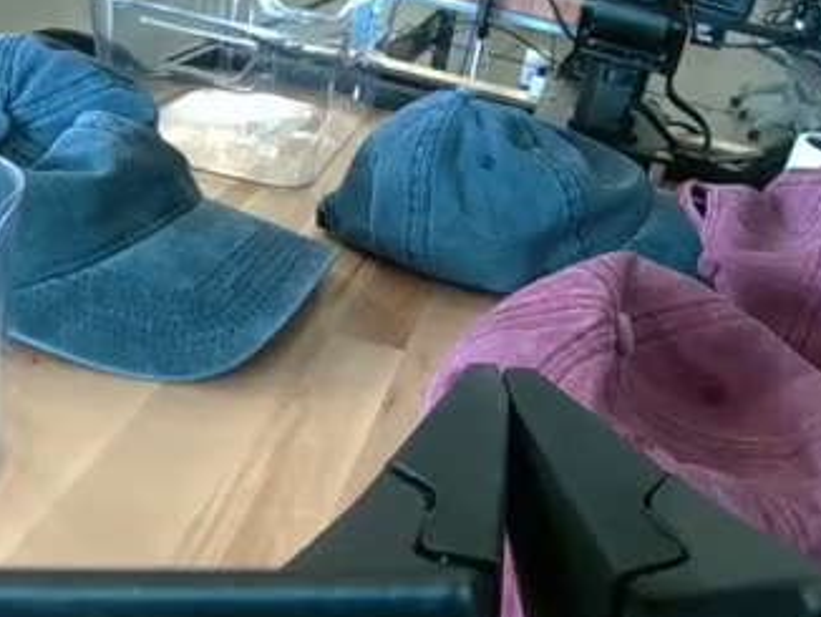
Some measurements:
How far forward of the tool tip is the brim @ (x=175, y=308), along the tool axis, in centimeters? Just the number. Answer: 24.9
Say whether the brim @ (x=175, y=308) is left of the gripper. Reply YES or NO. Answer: YES.
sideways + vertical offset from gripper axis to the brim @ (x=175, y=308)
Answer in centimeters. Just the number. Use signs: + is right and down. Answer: [-13.4, 8.9]
